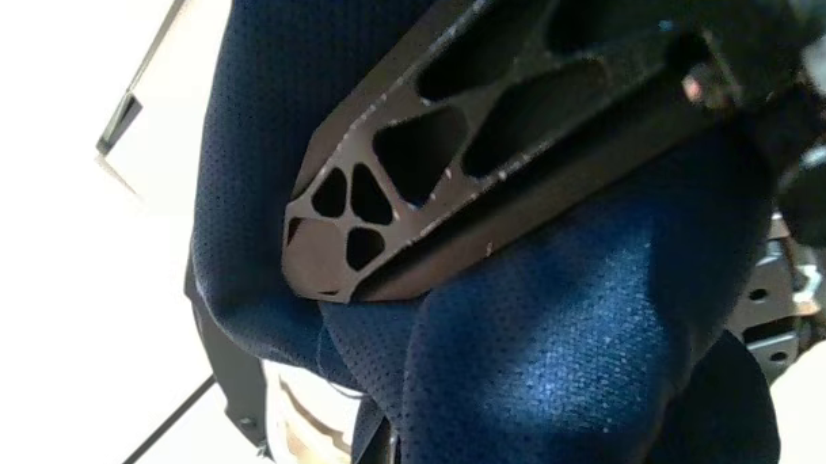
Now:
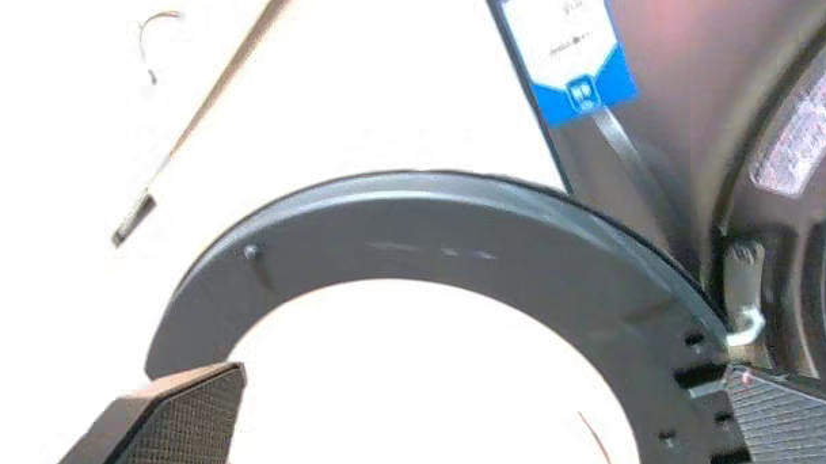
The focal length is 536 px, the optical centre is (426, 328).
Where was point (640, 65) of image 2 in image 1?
out of view
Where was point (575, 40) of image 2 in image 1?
out of view
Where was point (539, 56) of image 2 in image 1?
out of view
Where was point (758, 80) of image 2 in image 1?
out of view
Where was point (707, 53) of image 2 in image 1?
out of view
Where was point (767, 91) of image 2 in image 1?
out of view
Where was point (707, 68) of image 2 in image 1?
out of view
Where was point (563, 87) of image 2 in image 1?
out of view
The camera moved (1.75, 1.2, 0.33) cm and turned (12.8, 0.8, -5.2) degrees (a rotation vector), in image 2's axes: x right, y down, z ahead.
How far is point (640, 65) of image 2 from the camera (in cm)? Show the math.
Same point in image 1: out of view, so can't triangulate
Depth ≈ 26.3 cm
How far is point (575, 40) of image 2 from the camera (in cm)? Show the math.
Same point in image 1: out of view, so can't triangulate
Depth ≈ 27.4 cm
